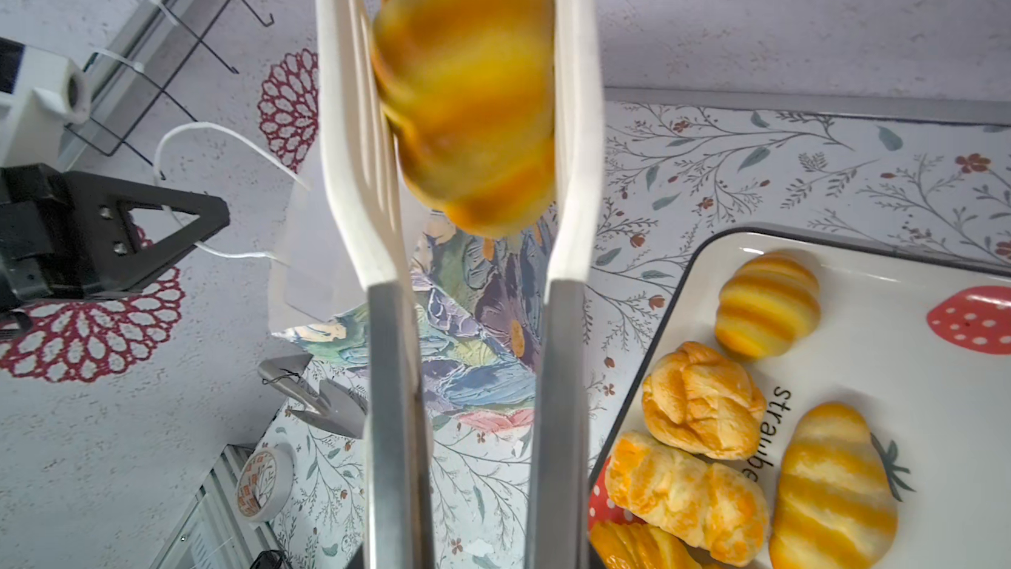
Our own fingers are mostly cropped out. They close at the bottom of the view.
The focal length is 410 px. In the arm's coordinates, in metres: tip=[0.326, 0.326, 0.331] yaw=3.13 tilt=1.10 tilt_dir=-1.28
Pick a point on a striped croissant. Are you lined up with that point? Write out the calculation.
Striped croissant: at (467, 96)
Where the gripper would land if lowered vertically: (665, 567)
Offset right in the picture ≈ 0.025 m, after correcting for the viewing angle (in raw pixels, the point is left of the landing spot)
Offset up in the picture ≈ 0.083 m
Picture right, in the arm's axes = (cos(yaw), sin(yaw)) = (cos(3.13), sin(3.13)) = (-1.000, 0.012)
Picture up, in the arm's axes = (-sin(yaw), cos(yaw)) = (-0.012, -1.000)
Move = offset right × picture right + offset up × picture up = 0.025 × (-1.000, 0.012) + 0.083 × (-0.012, -1.000) = (-0.026, -0.083) m
Target = tip + move = (0.326, 0.326) + (-0.026, -0.083) = (0.300, 0.243) m
Length of the move = √((-0.026)² + (-0.083)²) = 0.087 m
Lined up (within 0.02 m)? 0.087 ≥ 0.02, so no
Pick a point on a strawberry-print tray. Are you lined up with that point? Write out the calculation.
Strawberry-print tray: at (938, 463)
Where the gripper would land if lowered vertically: (665, 567)
Offset right in the picture ≈ 0.179 m
Offset up in the picture ≈ 0.052 m
Picture right, in the arm's axes = (cos(yaw), sin(yaw)) = (cos(3.13), sin(3.13)) = (-1.000, 0.012)
Picture up, in the arm's axes = (-sin(yaw), cos(yaw)) = (-0.012, -1.000)
Move = offset right × picture right + offset up × picture up = 0.179 × (-1.000, 0.012) + 0.052 × (-0.012, -1.000) = (-0.180, -0.050) m
Target = tip + move = (0.326, 0.326) + (-0.180, -0.050) = (0.146, 0.276) m
Length of the move = √((-0.180)² + (-0.050)²) = 0.187 m
Lined up (within 0.02 m)? 0.187 ≥ 0.02, so no
